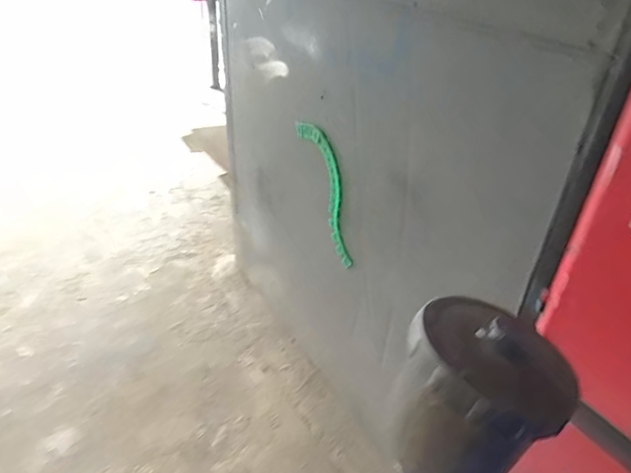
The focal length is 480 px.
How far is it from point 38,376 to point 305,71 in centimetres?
141.6

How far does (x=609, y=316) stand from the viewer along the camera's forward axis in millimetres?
708

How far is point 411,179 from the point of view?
1024mm

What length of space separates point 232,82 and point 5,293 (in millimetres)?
1348

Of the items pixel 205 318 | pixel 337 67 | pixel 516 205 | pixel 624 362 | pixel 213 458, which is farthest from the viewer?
pixel 205 318

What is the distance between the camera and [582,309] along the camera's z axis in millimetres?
741

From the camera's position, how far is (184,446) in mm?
1494

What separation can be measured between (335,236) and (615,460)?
82.9cm

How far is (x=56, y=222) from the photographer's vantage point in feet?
7.755

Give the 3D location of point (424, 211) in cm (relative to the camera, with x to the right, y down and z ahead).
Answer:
(22.6, -5.2, 100.1)

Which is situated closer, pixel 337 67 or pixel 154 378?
pixel 337 67

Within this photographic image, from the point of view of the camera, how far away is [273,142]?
1625 millimetres

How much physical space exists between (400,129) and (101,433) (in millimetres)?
1376

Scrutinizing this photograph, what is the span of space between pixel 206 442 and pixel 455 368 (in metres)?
1.443

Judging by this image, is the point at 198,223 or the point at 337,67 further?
the point at 198,223

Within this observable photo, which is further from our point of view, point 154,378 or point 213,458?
point 154,378

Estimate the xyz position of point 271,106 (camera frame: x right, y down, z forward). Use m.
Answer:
(-0.143, -0.421, 1.552)

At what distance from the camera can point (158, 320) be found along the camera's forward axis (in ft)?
6.252

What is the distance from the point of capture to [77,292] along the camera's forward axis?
200.4cm

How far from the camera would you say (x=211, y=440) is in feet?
5.036

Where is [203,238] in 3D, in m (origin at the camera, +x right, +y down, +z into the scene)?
(-0.546, 0.010, 2.341)

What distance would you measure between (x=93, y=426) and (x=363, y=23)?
59.10 inches

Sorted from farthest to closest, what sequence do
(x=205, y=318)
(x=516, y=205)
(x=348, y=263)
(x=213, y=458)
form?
(x=205, y=318)
(x=213, y=458)
(x=348, y=263)
(x=516, y=205)
